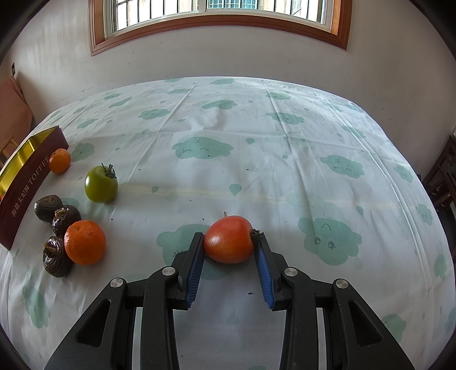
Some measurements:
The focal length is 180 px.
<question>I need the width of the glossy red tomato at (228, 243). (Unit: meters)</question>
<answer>0.031 m or so.</answer>
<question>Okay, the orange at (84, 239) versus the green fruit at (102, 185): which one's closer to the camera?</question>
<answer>The orange is nearer.</answer>
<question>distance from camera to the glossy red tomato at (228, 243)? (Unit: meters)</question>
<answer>I'd say 0.103 m.</answer>
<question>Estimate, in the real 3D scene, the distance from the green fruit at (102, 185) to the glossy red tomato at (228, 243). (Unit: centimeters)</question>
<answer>That's roughly 12.4 cm.</answer>
